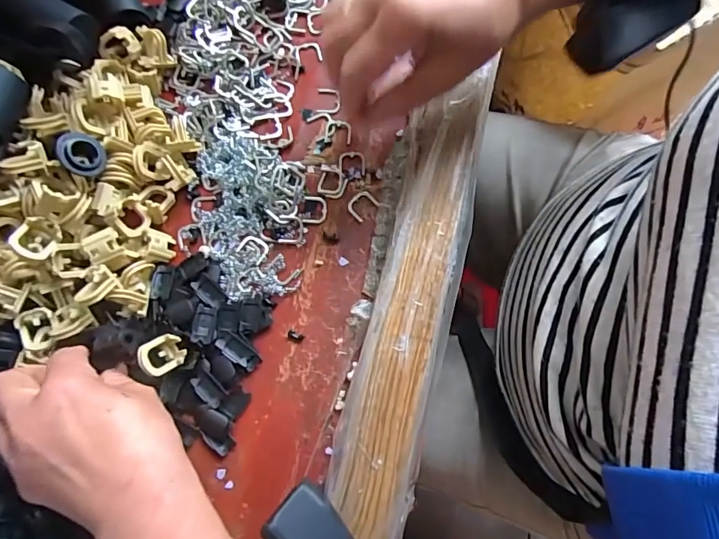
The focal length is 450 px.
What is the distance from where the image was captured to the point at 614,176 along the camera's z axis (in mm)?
306

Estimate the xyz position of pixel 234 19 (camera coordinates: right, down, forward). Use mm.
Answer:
(-92, -185, 335)

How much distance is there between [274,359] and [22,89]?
223 mm

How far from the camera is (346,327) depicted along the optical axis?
29.7 cm

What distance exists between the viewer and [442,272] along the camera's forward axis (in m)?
0.286

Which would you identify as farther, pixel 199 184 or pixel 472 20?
pixel 199 184

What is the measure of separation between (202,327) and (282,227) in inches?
3.26

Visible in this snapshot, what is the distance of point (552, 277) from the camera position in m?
0.297

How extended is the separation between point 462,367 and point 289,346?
18.5cm

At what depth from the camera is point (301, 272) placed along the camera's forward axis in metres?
0.305

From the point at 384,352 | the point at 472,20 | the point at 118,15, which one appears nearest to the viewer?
the point at 472,20

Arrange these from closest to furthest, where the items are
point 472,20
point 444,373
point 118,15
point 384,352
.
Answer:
1. point 472,20
2. point 384,352
3. point 118,15
4. point 444,373

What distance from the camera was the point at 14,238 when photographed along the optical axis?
26.4cm

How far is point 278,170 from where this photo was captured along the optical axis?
1.024ft

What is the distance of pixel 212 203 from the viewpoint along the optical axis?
315mm

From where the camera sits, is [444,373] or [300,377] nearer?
[300,377]

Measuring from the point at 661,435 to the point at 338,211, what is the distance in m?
0.220

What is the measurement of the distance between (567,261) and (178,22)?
32.3cm

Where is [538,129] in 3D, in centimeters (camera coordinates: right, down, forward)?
(16.6, -13.0, 42.1)

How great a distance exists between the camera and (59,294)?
292mm

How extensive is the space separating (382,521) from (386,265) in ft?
0.490

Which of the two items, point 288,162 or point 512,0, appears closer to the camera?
point 512,0

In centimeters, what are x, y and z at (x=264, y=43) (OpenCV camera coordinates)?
(-7.1, -16.8, 33.9)
